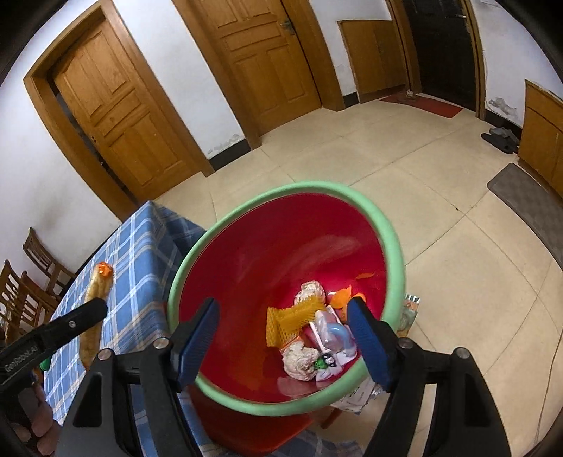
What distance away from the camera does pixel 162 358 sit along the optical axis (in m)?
0.063

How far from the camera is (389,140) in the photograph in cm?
114.8

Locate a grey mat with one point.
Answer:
(528, 200)

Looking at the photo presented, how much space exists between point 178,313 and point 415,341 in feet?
2.042

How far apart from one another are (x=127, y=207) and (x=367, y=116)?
2.246m

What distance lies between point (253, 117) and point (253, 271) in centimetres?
178.2

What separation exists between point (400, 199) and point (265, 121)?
56.65 inches

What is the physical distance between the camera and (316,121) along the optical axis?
5.344ft

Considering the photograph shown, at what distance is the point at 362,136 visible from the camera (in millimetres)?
1272

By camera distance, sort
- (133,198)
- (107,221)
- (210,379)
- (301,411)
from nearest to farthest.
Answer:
(301,411), (210,379), (107,221), (133,198)

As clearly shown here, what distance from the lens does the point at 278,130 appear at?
175.4 centimetres

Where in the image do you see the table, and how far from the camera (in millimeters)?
(141, 253), 258 millimeters

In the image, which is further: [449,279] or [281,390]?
[449,279]

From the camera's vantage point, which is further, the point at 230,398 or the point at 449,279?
the point at 449,279

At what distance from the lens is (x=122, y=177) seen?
158.6 centimetres

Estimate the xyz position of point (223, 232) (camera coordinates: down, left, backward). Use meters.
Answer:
(-0.015, 0.076, -0.275)

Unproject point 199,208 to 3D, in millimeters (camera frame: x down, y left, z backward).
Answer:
(-244, 564, -1384)

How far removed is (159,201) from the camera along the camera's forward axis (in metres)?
1.758

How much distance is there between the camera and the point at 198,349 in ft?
0.257
